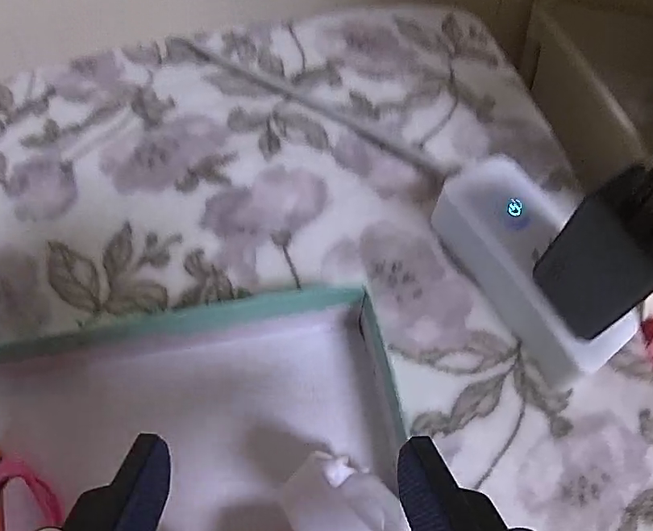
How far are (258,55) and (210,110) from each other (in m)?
0.065

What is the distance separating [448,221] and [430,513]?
175mm

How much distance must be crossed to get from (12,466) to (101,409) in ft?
0.167

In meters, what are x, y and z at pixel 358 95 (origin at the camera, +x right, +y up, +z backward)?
(0.022, 0.111, -0.310)

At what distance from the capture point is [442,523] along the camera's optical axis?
0.268 feet

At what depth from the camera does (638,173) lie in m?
0.158

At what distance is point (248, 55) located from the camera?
13.05 inches

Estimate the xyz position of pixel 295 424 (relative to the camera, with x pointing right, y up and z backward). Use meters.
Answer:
(-0.013, -0.067, -0.203)

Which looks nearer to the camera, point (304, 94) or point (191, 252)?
point (191, 252)

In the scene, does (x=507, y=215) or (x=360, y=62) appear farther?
(x=360, y=62)

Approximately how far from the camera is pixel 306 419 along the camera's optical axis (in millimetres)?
205

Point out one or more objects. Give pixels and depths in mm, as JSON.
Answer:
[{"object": "white power strip", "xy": [513, 261], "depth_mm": 217}, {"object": "black adapter", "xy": [612, 261], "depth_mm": 158}, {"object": "white watch", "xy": [346, 520], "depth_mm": 135}]

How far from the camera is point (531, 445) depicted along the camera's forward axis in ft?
0.662

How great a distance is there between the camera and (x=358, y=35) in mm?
347

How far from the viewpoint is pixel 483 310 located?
23.6 cm

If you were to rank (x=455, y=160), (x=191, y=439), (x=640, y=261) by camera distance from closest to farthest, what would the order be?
(x=640, y=261), (x=191, y=439), (x=455, y=160)

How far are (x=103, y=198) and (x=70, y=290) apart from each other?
6.0cm

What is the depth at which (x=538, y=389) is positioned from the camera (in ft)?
0.706
